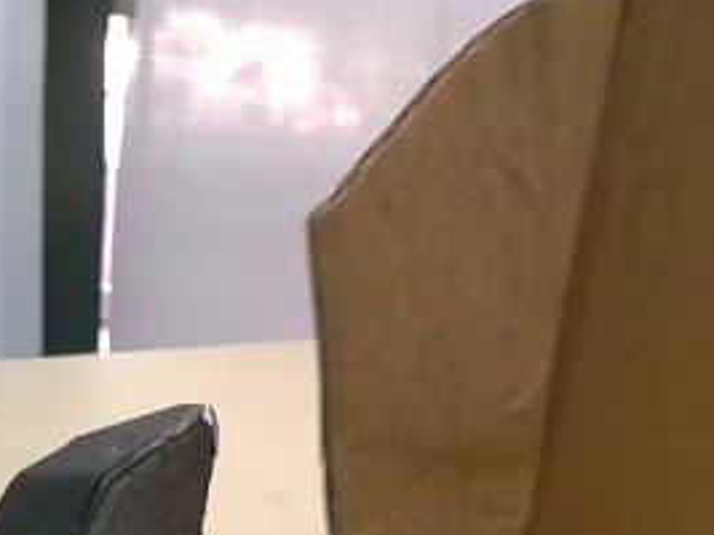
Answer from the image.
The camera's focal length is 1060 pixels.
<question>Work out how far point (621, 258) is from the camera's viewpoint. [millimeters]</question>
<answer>111 millimeters.</answer>
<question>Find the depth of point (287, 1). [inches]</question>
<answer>The camera is 29.8 inches from point (287, 1).</answer>
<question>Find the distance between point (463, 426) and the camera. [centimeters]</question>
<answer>Estimated at 10.8 centimeters.</answer>
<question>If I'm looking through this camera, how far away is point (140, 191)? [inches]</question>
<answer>Looks like 29.3 inches.</answer>
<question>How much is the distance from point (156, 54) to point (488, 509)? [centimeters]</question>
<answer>Roughly 64.9 centimeters.</answer>
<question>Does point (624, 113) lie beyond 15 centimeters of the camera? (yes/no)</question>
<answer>No</answer>
